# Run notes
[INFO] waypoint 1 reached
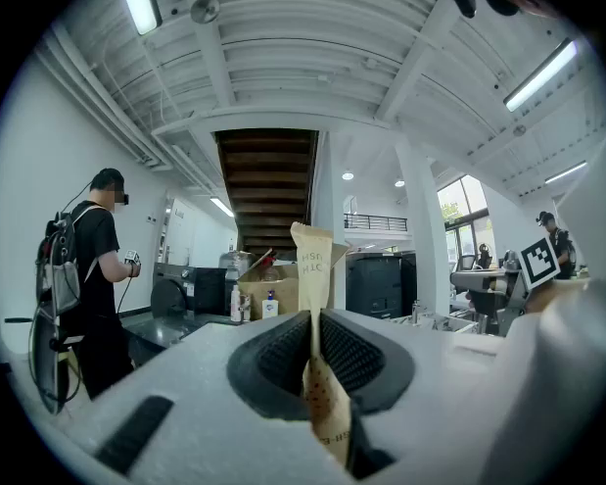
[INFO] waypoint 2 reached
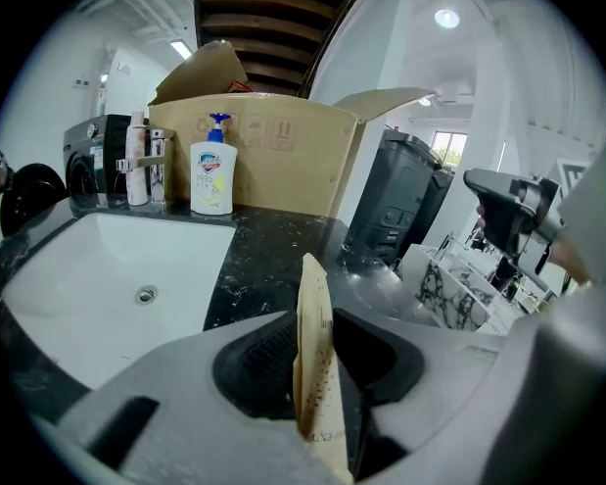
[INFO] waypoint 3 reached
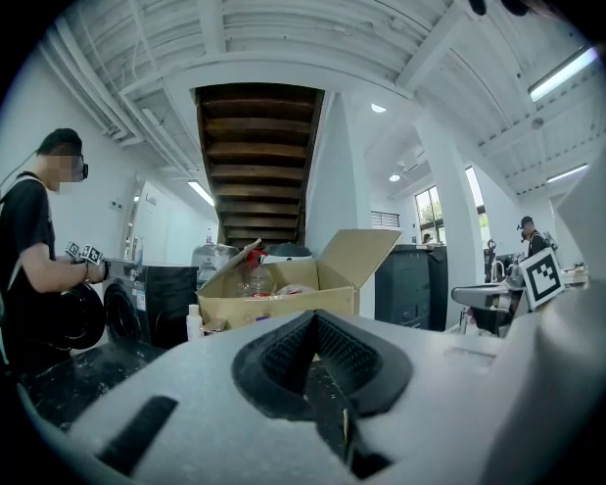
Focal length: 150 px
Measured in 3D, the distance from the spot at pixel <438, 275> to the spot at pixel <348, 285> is 1.16m.
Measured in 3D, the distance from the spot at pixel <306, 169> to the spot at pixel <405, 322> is 1.79m.
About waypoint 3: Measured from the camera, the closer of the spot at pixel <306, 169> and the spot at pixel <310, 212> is the spot at pixel <306, 169>.
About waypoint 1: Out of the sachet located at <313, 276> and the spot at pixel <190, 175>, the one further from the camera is the spot at pixel <190, 175>.
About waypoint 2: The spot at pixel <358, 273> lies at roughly 0.23m from the camera.
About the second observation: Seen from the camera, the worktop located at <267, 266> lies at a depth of 0.20m.
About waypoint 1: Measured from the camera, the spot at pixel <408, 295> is 1.30m away.
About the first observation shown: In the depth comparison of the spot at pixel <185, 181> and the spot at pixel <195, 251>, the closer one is the spot at pixel <185, 181>.
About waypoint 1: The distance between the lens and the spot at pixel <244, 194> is 2.16m.
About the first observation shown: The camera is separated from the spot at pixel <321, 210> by 1.80m.
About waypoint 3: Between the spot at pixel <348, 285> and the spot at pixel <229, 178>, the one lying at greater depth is the spot at pixel <229, 178>.
